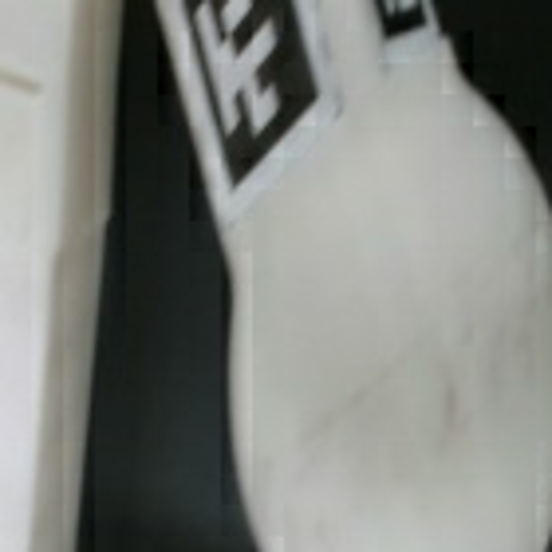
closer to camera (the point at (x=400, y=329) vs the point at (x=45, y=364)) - The point at (x=400, y=329).
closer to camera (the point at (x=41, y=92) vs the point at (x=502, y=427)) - The point at (x=502, y=427).
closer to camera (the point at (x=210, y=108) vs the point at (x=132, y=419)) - The point at (x=210, y=108).
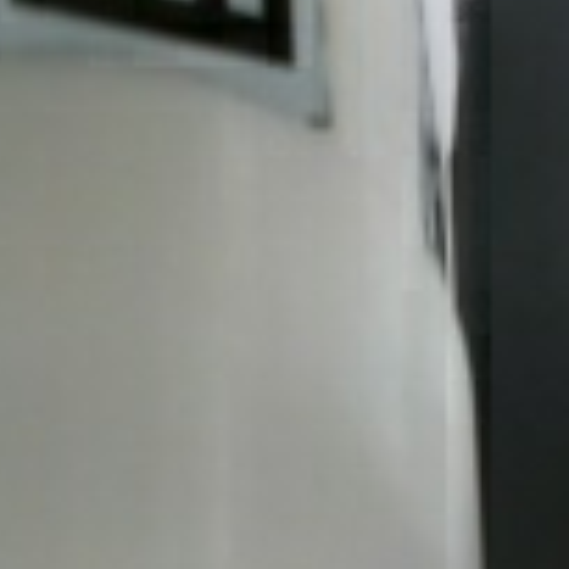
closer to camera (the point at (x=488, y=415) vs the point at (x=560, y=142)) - The point at (x=560, y=142).
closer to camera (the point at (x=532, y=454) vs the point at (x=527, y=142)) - The point at (x=527, y=142).
